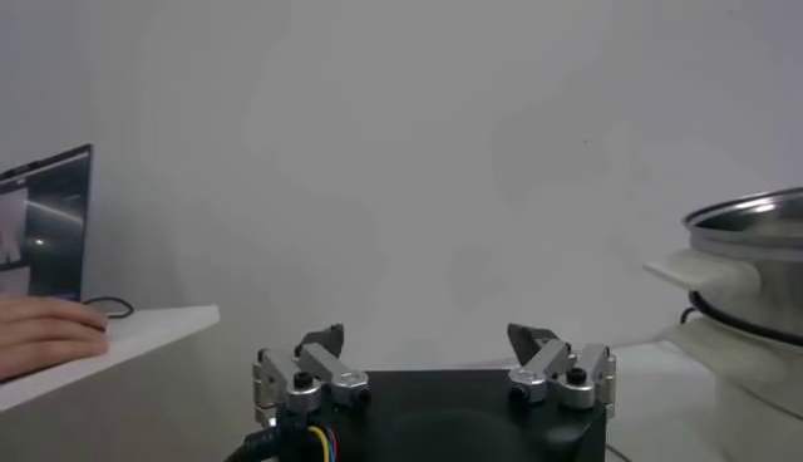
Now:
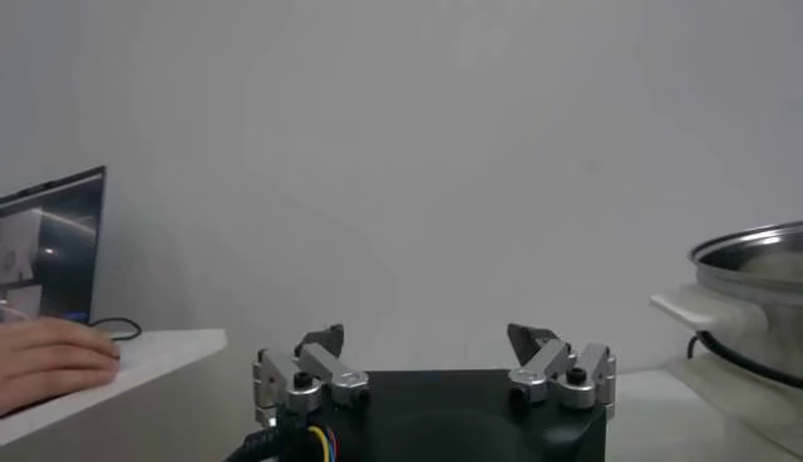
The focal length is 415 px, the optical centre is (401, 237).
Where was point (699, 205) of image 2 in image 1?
[693, 178]
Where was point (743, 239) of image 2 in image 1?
[738, 206]
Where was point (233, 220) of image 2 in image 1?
[225, 199]
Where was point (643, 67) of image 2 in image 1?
[637, 38]
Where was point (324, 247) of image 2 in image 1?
[317, 225]
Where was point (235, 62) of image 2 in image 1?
[223, 36]
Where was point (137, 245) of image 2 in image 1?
[127, 226]
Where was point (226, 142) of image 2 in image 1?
[215, 119]
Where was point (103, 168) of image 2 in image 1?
[89, 146]
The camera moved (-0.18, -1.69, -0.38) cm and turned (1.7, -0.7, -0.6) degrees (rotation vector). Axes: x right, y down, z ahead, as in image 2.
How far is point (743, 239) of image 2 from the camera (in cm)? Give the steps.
Same point in image 1: (738, 206)
Lens distortion: small
With the camera's turn undone = (738, 206) rotated by (-1.7, 0.7, 0.6) degrees = (746, 222)
Parallax in y = 222 − 239 = -17 px
Pixels from centre = 222 − 237 = -15 px
Depth = (focal length × move down − pixels from centre × move ahead) ÷ parallax = (415 × (-1.69) − (-15) × (-0.38)) ÷ (-17) = (-701.35 − 5.7) ÷ (-17) = -707.05 ÷ (-17) = 41.6 cm
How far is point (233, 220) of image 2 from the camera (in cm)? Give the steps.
Same point in image 1: (225, 199)
Lens distortion: small
With the camera's turn undone = (225, 199) rotated by (-1.7, 0.7, 0.6) degrees = (232, 210)
Parallax in y = 210 − 220 = -10 px
Pixels from centre = 210 − 237 = -27 px
Depth = (focal length × move down − pixels from centre × move ahead) ÷ parallax = (415 × (-1.69) − (-27) × (-0.38)) ÷ (-10) = (-701.35 − 10.26) ÷ (-10) = -711.61 ÷ (-10) = 71.2 cm
